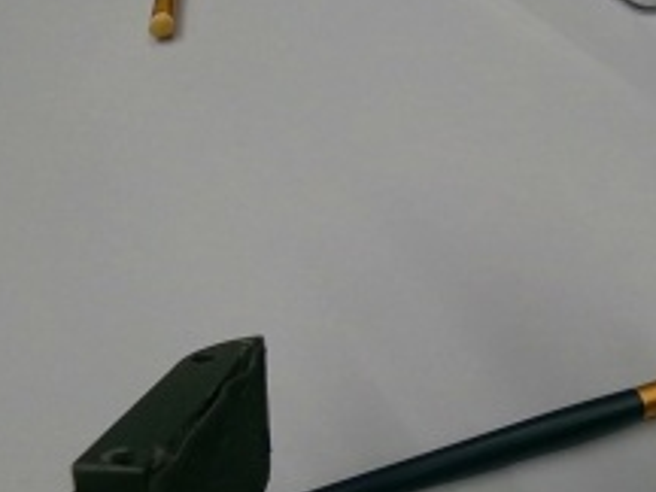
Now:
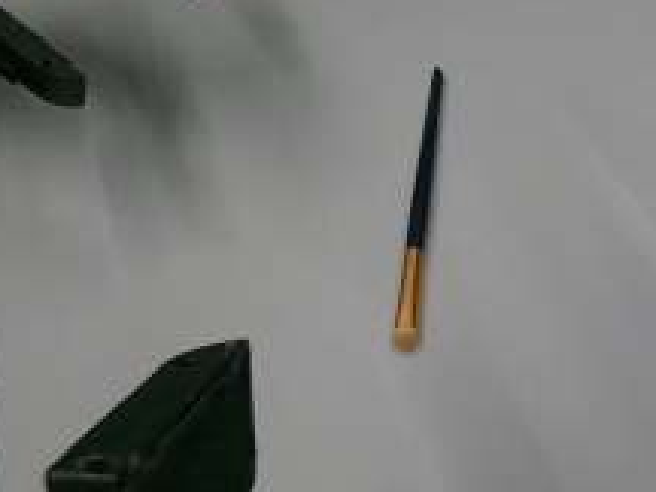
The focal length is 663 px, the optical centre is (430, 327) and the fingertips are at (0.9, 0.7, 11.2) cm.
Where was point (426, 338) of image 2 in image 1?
[187, 31]
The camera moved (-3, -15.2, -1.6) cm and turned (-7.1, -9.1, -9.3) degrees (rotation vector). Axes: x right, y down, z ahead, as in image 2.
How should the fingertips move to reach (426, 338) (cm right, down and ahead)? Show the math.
Match in image 1: (187, 31)
Lens distortion: small
Without the rotation = (187, 31) rotated by (7.1, 9.1, 9.3) degrees = (346, -88)
Parallax in y = -88 - 338 = -426 px
Pixels from centre = -88 - 327 = -415 px
Depth = (focal length · move down - pixels from centre · move ahead) / parallax = (663 · (-15.2) - (-415) · (-1.6)) / (-426) = (-10077.6 - 664) / (-426) = -10741.6 / (-426) = 25.2 cm
Right of the camera = (x - centre x) · depth / focal length = (426 - 430) · 25.2 / 663 = -0.2 cm
Down from the camera = (y - centre y) · depth / focal length = (338 - 327) · 25.2 / 663 = 0.4 cm
From the fingertips = (right, down, depth) - fingertips = (-0.2, 0.4, 25.2) - (0.9, 0.7, 11.2) = (-1.1, -0.3, 14.0) cm
Would the fingertips close on that exact spot? no
